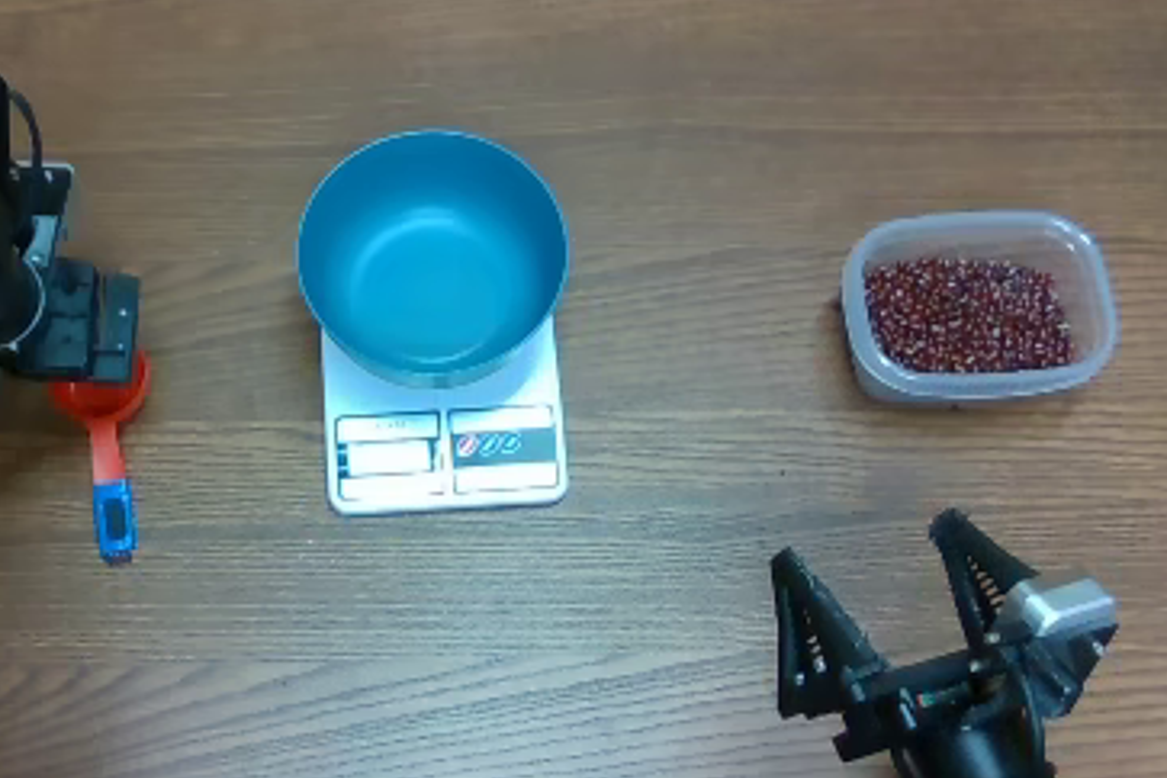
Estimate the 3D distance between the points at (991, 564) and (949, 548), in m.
0.03
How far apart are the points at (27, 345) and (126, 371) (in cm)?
5.8
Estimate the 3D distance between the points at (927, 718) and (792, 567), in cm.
9.6
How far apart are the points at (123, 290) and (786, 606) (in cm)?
41.7
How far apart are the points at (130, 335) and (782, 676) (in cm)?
41.0
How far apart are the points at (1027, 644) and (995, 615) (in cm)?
3.7
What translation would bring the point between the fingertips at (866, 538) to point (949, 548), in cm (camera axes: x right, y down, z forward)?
4.8, 0.6, 1.5
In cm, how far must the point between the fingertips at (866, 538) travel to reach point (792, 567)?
5.3
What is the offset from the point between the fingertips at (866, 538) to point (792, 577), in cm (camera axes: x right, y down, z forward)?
-4.4, 1.8, -2.5
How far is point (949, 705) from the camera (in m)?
0.68
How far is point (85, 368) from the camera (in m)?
0.83
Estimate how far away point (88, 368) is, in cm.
83.9
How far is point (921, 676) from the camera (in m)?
0.68
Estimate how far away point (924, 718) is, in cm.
66.9
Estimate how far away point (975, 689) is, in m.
0.68
